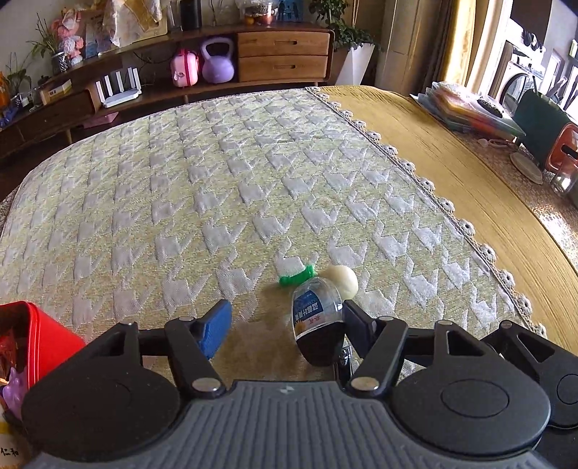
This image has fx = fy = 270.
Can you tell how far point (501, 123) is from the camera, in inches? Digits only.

14.2

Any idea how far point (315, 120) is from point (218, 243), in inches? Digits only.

9.4

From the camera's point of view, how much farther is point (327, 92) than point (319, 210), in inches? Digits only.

7.3

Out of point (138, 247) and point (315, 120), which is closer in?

point (138, 247)

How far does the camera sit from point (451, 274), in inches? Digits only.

8.0

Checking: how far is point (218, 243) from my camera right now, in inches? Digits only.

8.4

